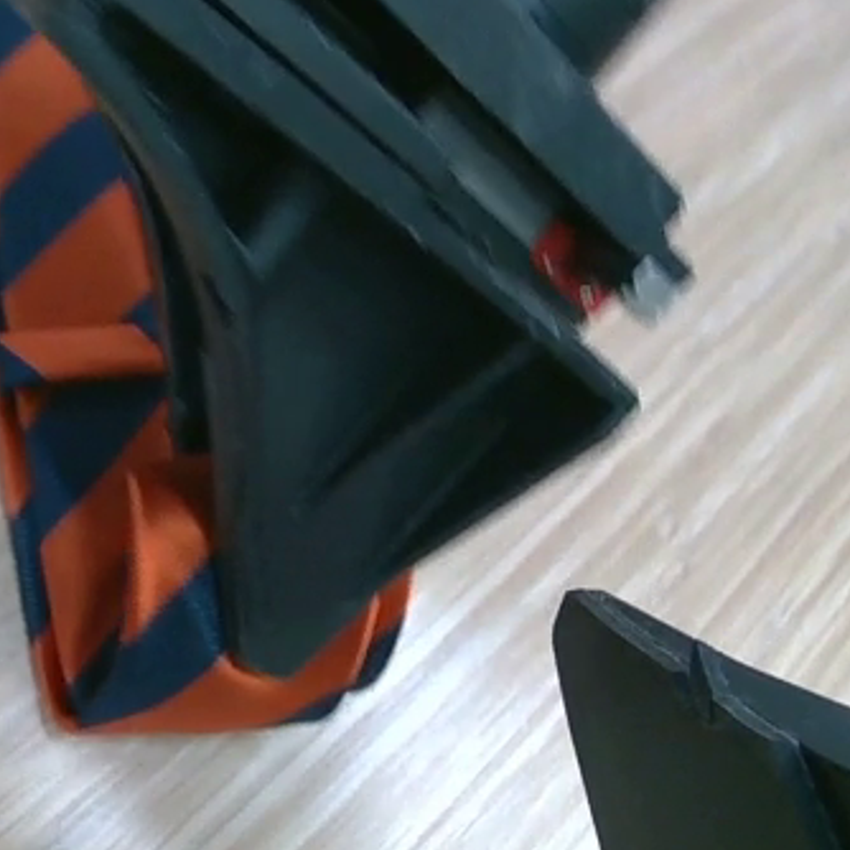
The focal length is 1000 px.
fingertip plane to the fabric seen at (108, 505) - 5.1cm
